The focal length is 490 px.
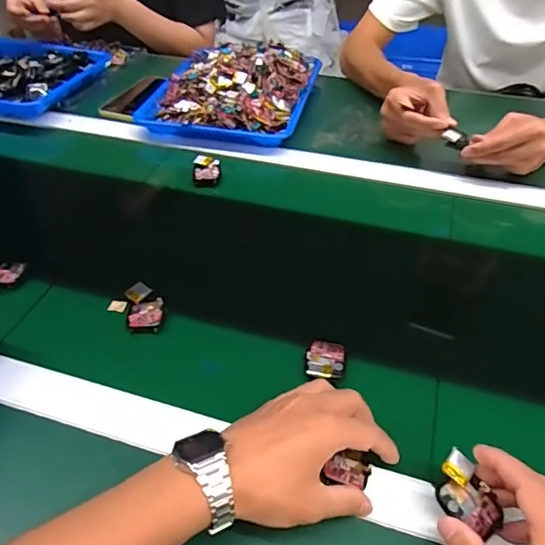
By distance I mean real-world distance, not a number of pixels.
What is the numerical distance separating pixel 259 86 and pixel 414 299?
0.61 meters

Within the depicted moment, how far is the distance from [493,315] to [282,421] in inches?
29.76

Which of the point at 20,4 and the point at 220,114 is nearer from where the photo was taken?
the point at 220,114

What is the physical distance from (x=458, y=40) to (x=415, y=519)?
31.86 inches

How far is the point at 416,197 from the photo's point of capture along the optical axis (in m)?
0.73

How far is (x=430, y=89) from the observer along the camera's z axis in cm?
67.5

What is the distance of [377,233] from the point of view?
1180 millimetres

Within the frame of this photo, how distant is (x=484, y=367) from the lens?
3.150 feet

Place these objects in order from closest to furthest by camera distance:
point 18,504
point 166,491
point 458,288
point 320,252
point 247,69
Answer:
point 166,491
point 18,504
point 247,69
point 458,288
point 320,252

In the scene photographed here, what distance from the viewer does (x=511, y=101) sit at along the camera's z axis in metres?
0.89

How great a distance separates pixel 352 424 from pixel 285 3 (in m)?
1.42

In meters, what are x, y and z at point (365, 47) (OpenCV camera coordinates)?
(0.165, -0.400, 0.877)

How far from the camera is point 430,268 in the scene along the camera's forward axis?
110.0cm

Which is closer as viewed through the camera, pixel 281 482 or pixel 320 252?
pixel 281 482

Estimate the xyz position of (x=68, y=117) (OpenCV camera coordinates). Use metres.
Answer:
(-0.320, -0.244, 0.779)

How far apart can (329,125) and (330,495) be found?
56.4cm

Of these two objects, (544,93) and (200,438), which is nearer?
(200,438)

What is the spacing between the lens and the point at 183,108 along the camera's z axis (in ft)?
2.44

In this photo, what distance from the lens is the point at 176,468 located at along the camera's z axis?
30.5cm

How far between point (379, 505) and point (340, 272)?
0.90m

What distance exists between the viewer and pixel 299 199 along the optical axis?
2.383 feet

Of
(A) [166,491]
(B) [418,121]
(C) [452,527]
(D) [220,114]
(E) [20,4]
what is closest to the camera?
(A) [166,491]

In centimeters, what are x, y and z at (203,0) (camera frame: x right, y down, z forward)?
(-14.3, -56.3, 102.3)
